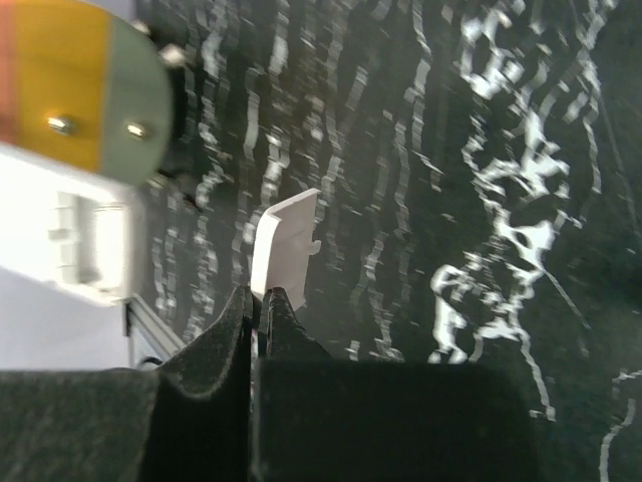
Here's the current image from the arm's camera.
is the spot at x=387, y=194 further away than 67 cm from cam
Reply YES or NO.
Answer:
NO
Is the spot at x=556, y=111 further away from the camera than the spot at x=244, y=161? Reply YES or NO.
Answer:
NO
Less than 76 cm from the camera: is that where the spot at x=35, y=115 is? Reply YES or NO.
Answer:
YES
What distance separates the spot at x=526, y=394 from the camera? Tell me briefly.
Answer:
Close to 22.7 cm.
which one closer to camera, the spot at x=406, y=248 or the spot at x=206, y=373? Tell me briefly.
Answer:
Looks like the spot at x=206, y=373.
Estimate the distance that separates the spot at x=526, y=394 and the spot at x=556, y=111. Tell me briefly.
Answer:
roughly 13.8 cm
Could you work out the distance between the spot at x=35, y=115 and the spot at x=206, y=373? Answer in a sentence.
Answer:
It comes to 44.3 cm.
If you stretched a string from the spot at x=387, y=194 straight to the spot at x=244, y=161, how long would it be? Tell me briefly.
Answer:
17.9 cm
